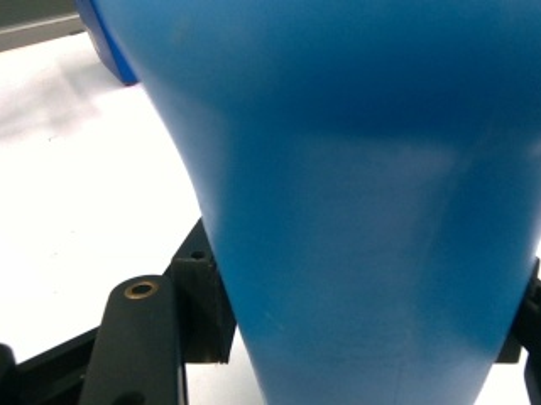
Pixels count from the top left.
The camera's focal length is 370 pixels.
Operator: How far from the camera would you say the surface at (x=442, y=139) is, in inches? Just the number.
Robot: 1.5
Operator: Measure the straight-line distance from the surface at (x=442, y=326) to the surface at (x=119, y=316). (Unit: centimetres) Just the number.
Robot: 5.5
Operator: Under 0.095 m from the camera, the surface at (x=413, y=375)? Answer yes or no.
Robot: Yes.
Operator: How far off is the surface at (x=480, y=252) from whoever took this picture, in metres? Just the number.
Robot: 0.049
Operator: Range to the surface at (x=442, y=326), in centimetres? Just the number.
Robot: 5.8
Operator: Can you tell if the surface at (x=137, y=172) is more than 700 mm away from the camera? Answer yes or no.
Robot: No.
